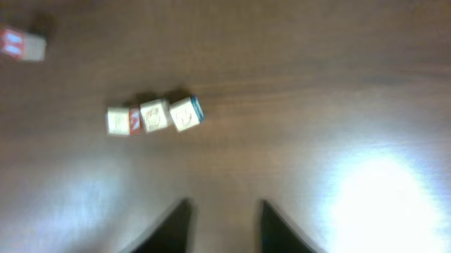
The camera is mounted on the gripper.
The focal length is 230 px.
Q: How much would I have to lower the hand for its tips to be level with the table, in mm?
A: around 201 millimetres
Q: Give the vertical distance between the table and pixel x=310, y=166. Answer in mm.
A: around 0 millimetres
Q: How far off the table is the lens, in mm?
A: around 284 millimetres
